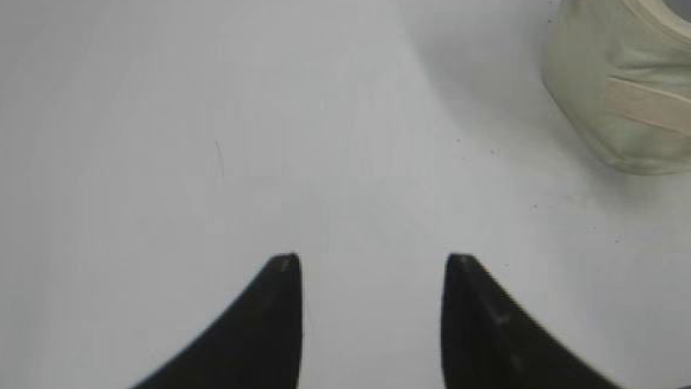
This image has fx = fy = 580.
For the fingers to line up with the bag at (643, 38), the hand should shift 16.6 centimeters to the right.
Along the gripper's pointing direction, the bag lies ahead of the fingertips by 25.2 centimeters.
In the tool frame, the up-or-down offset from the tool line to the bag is 0.5 centimeters up.
